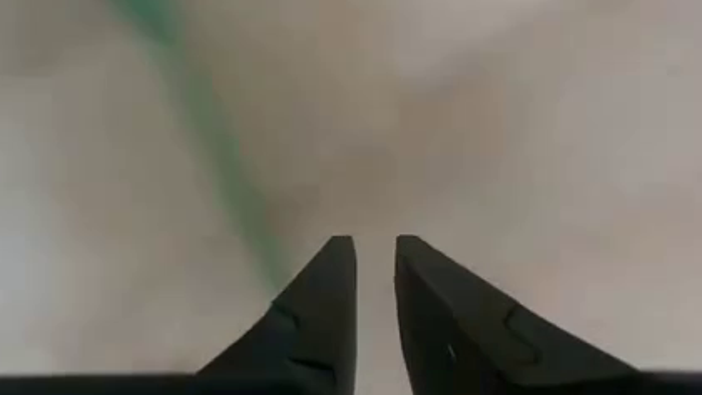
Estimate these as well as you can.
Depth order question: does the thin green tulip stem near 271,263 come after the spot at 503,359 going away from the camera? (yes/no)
Yes.
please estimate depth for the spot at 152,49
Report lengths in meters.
0.106 meters.
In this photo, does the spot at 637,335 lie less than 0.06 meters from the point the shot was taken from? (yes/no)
No.
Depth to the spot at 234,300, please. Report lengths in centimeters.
12.6 centimeters.
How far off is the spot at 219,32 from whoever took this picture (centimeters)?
10.6 centimeters.
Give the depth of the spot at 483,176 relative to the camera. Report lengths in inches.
4.9 inches.
